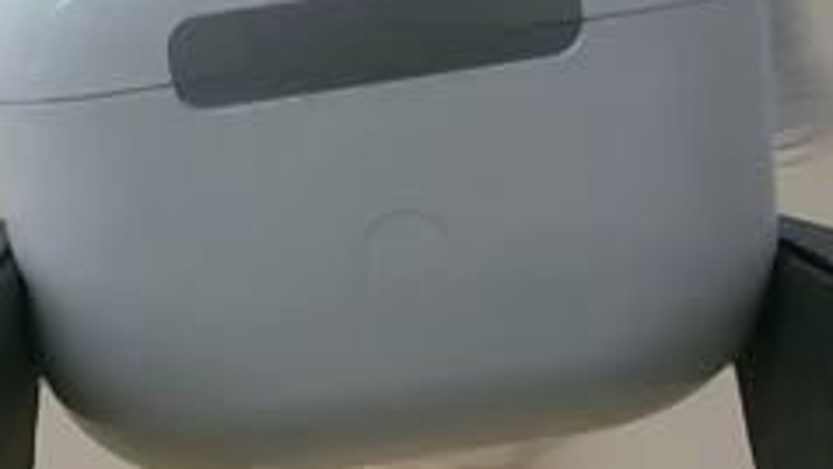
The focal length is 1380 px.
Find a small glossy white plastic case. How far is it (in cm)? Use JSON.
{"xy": [372, 99], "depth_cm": 8.2}
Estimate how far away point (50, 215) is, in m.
0.086
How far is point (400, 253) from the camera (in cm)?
8.5
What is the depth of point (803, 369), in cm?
8.6
